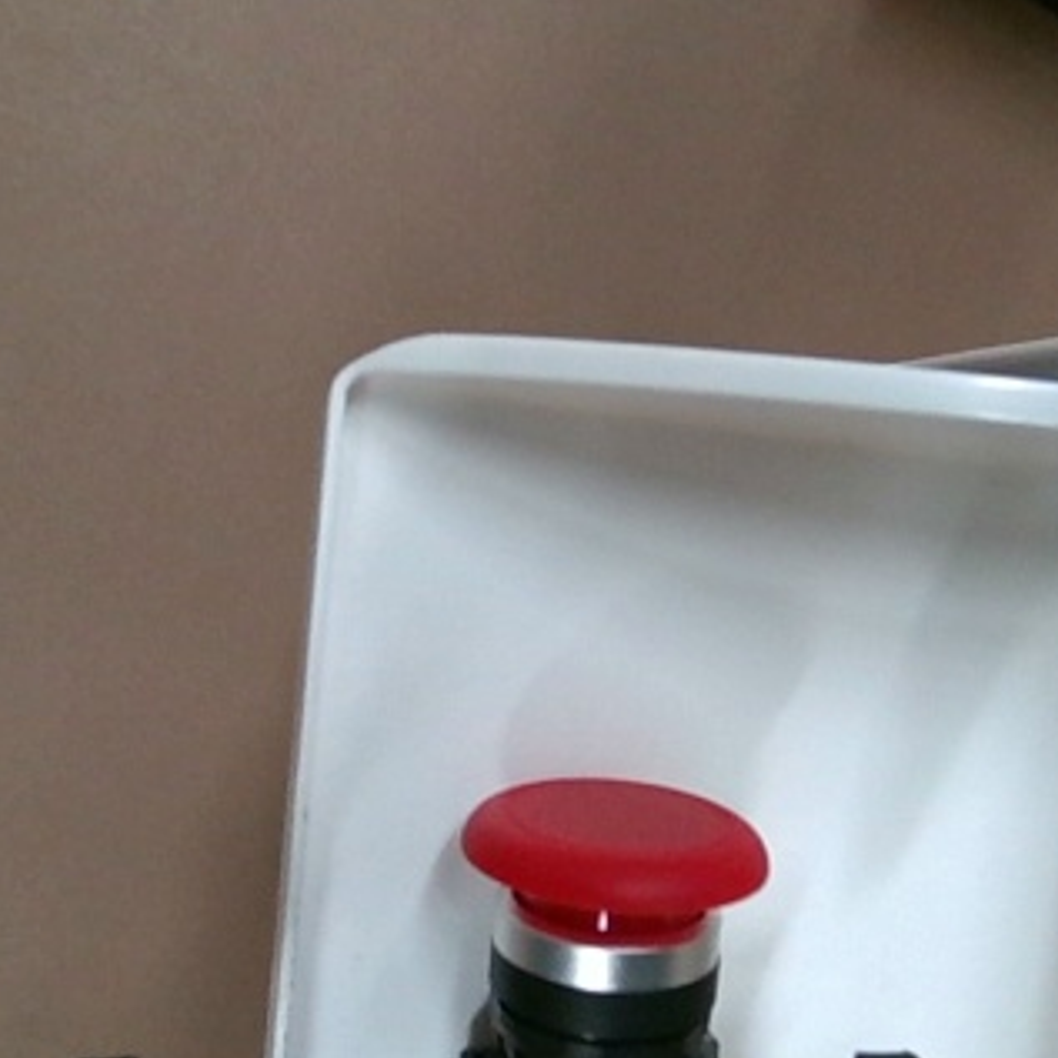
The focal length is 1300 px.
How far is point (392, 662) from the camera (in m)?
0.165
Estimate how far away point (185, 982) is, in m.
0.321
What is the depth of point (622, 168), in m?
0.322
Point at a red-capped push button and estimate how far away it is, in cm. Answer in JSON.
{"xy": [609, 859], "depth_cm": 15.4}
